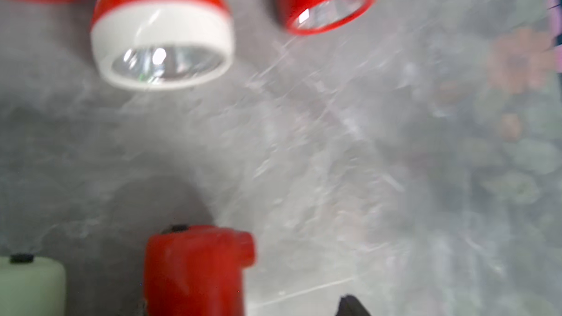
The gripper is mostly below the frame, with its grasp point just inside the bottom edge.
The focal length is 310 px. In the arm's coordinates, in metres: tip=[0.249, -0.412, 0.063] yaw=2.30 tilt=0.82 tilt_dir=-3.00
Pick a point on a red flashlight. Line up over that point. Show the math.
Red flashlight: pixel (193, 289)
Where the gripper would land: (243, 308)
Offset right in the picture ≈ -0.017 m
Offset up in the picture ≈ 0.007 m
Picture right, in the arm's axes = (cos(yaw), sin(yaw)) = (cos(2.30), sin(2.30)) = (-0.666, 0.746)
Picture up, in the arm's axes = (-sin(yaw), cos(yaw)) = (-0.746, -0.666)
Move = offset right * picture right + offset up * picture up = -0.017 * (-0.666, 0.746) + 0.007 * (-0.746, -0.666) = (0.006, -0.017) m
Target = tip + move = (0.249, -0.412) + (0.006, -0.017) = (0.255, -0.429) m
Length of the move = sqrt(0.006^2 + (-0.017)^2) = 0.018 m
Lined up already (within 0.02 m)? 0.018 < 0.02, so yes
